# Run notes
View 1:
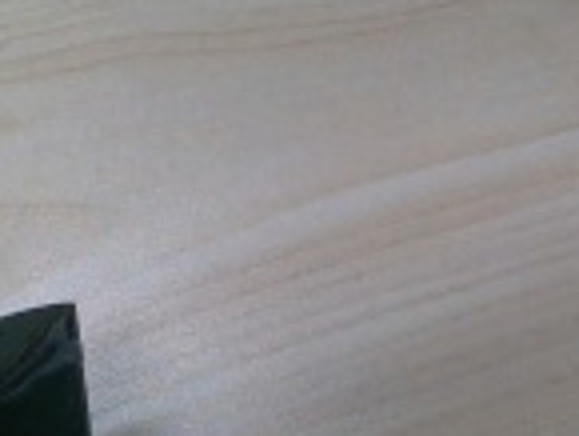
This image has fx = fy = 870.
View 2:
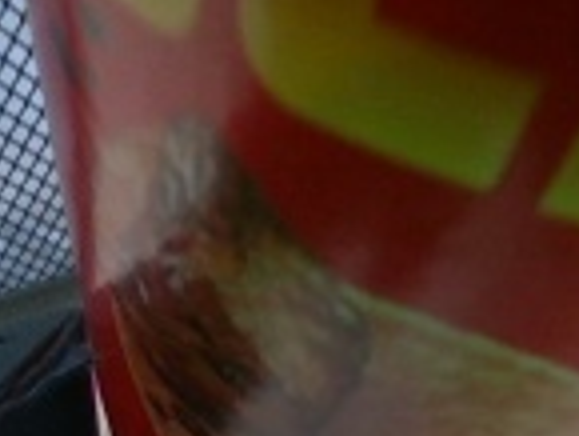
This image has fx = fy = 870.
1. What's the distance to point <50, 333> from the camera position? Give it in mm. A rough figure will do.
87mm
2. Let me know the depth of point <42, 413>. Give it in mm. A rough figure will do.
78mm
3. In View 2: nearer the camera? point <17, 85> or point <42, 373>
point <42, 373>
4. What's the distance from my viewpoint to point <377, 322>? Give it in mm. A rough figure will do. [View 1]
111mm
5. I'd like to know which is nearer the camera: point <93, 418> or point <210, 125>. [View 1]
point <93, 418>
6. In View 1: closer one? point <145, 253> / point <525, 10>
point <145, 253>
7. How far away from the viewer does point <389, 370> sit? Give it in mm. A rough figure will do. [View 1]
107mm
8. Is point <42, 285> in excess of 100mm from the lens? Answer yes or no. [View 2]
yes
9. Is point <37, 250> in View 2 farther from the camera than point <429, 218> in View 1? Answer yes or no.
yes
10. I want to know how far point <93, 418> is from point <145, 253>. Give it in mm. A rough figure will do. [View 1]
24mm
